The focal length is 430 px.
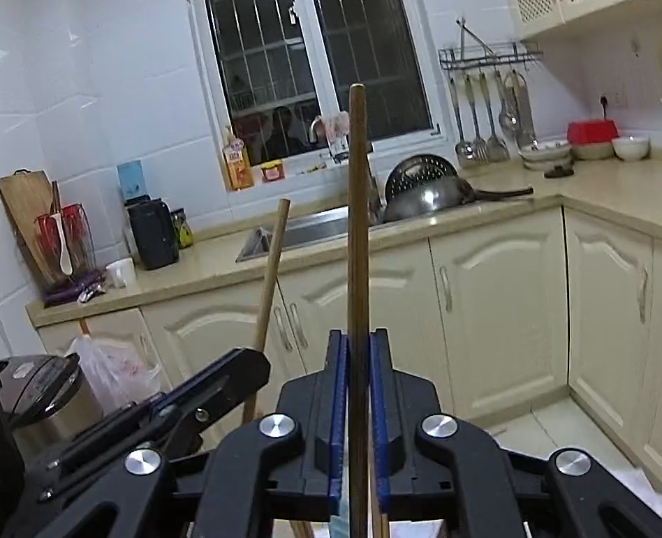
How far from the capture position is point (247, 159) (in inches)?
66.33

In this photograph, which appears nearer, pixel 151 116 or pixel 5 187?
pixel 5 187

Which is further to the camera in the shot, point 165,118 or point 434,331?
point 165,118

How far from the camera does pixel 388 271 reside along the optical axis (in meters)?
1.184

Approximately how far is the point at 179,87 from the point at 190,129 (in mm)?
178

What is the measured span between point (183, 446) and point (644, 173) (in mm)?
1481

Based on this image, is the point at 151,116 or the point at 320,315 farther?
the point at 151,116

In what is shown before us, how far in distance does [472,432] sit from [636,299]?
3.503 feet

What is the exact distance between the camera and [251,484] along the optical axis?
67mm

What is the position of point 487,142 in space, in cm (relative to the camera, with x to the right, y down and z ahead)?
(63.7, -51.3, 163.0)

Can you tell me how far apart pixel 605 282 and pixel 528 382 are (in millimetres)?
497

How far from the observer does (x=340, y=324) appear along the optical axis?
1.220 metres

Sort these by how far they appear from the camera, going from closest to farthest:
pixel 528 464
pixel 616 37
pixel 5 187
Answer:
pixel 528 464 → pixel 5 187 → pixel 616 37

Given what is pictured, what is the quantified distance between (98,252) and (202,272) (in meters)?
0.572

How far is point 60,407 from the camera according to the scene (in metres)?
0.741

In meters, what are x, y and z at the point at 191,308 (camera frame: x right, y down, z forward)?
(-0.401, 0.118, 1.196)

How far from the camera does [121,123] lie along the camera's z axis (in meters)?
1.523

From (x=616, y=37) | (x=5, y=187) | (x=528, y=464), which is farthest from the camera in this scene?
(x=616, y=37)

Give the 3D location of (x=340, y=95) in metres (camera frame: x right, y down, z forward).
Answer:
(0.033, -0.708, 1.664)

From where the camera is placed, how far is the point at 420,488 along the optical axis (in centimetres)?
7.0

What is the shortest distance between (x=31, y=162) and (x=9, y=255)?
0.402m

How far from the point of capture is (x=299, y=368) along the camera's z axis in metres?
1.261

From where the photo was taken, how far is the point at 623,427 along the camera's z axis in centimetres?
100.6
